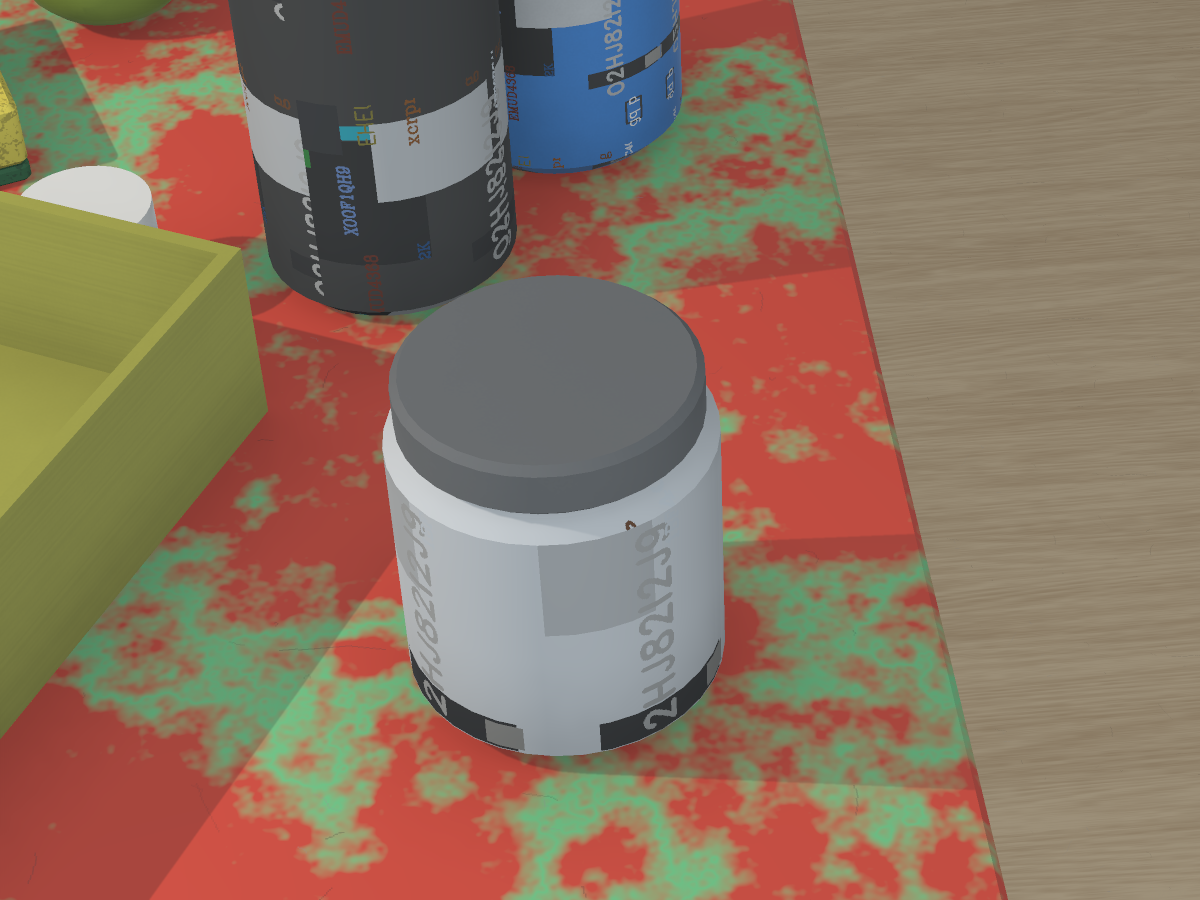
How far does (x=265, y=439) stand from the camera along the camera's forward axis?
755 mm

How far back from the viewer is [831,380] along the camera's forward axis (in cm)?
76.3

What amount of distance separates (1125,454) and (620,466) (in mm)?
1241

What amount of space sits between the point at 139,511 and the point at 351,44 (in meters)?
0.142

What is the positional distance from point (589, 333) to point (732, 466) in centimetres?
12.0

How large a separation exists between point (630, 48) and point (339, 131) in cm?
11.8

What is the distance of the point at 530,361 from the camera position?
2.036 ft

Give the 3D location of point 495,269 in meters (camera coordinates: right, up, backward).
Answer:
(-0.032, 0.055, -0.800)

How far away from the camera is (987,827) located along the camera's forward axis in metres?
0.633

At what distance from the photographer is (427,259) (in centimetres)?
77.8

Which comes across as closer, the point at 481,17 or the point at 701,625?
the point at 701,625

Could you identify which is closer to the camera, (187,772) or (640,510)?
(640,510)

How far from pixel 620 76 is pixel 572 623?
0.262m

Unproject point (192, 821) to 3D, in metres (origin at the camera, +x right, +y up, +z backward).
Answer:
(-0.101, -0.092, -0.645)

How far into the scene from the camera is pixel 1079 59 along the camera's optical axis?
2.160 m

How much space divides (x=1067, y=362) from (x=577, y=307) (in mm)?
1273

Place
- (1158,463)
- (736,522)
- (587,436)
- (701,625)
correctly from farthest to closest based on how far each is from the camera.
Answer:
(1158,463)
(736,522)
(701,625)
(587,436)

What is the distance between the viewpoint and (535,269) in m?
0.811

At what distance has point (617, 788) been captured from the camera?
2.122 ft

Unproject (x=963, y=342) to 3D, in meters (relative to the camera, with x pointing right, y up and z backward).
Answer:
(0.263, 0.078, -1.884)

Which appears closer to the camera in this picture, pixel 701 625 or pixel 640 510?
pixel 640 510

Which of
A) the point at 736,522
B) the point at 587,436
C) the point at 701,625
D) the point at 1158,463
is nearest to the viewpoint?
the point at 587,436

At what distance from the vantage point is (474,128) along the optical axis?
762mm
